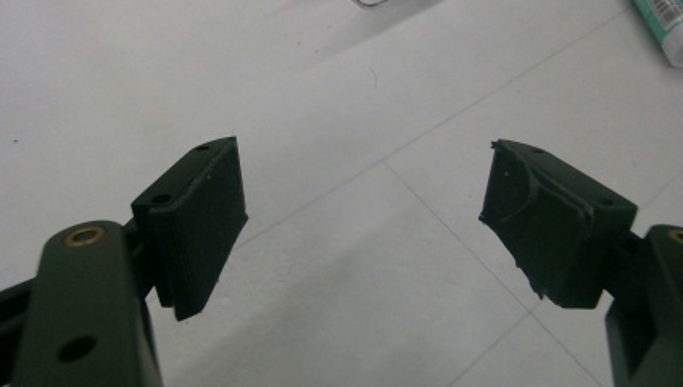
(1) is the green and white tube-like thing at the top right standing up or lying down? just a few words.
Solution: lying on its side
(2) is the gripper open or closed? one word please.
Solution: open
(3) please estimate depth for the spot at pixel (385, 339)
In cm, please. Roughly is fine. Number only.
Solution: 13
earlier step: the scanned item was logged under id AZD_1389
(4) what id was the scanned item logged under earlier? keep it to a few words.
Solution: AZD_1389
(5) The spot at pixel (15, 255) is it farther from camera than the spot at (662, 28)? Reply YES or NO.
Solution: NO.
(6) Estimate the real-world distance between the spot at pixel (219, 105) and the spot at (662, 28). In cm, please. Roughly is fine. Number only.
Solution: 26
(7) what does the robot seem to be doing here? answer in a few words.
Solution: hovering over a white surface, holding nothing
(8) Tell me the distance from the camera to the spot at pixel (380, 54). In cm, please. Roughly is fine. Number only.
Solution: 22
